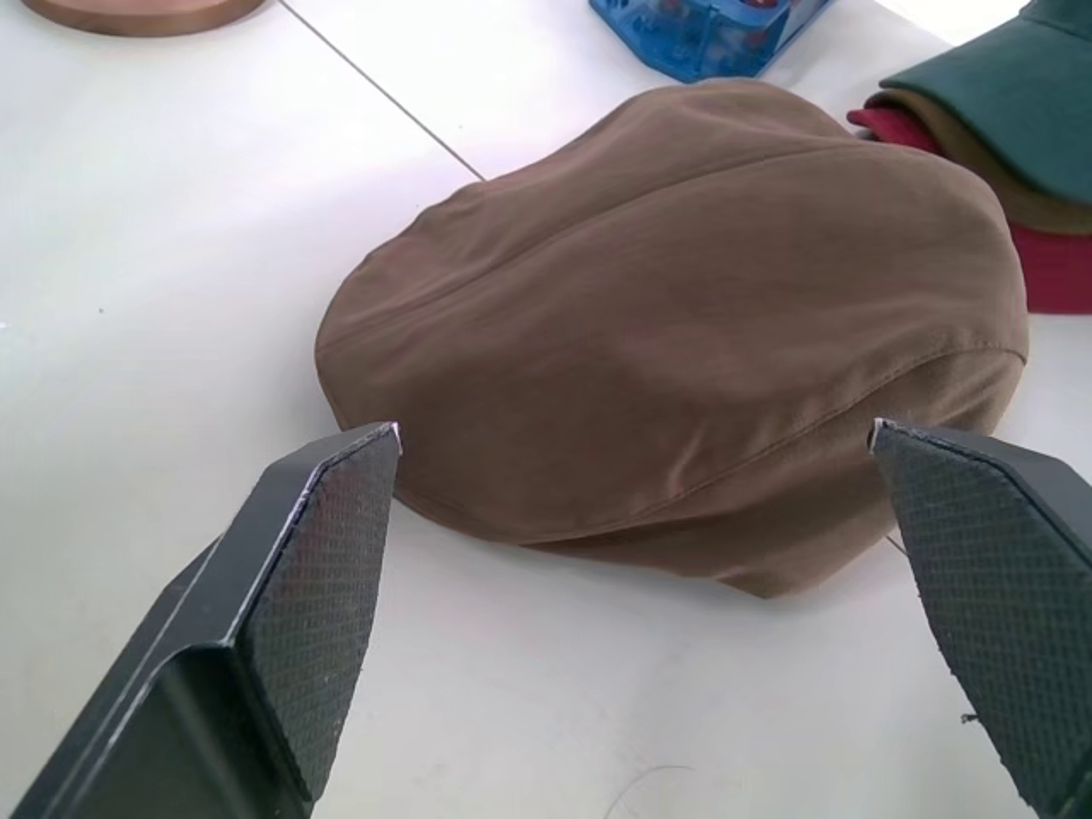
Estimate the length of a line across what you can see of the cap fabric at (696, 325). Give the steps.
Actual size ≈ 24.0 cm
Endpoints: (367, 258), (1012, 390)
Apparent size = √((1012 - 367)² + (390 - 258)²) = 658 px
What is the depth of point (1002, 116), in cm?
36.7
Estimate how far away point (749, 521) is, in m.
0.215
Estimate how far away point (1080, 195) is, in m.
0.351
